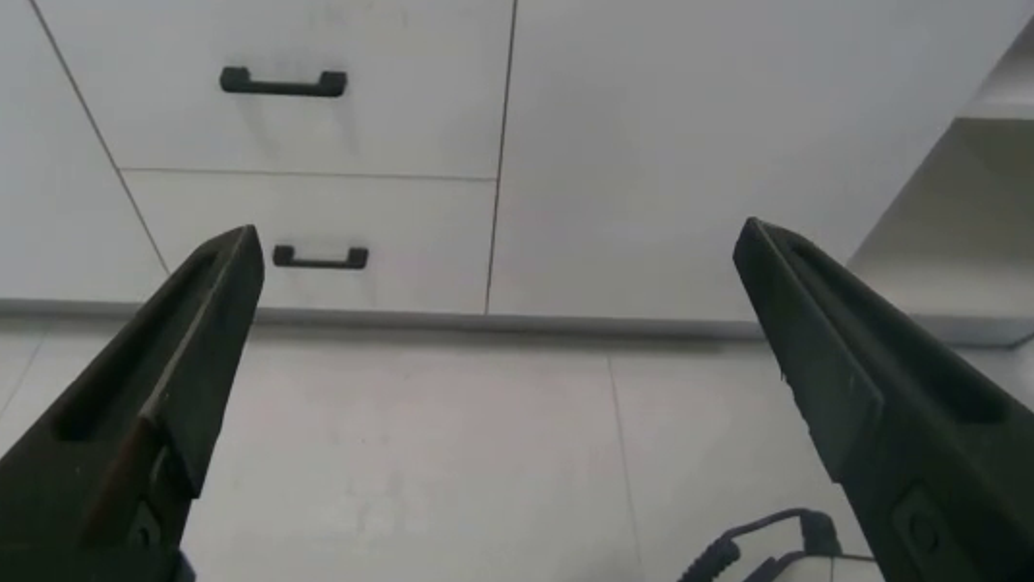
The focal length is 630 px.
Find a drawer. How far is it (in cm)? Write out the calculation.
Position in the image: (169, 10)
Edges: (61, 51), (506, 62)
Apparent size = √((506 − 61)² + (62 − 51)²) = 445 px
Real size ≈ 36.3 cm
Depth = focal length × real size / apparent size = 630 × 36.3 / 445 = 51.4 cm
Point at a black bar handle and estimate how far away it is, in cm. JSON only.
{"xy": [236, 82], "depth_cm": 51.4}
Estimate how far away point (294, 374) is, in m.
0.83
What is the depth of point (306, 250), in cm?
69.6
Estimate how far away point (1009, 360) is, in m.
0.88
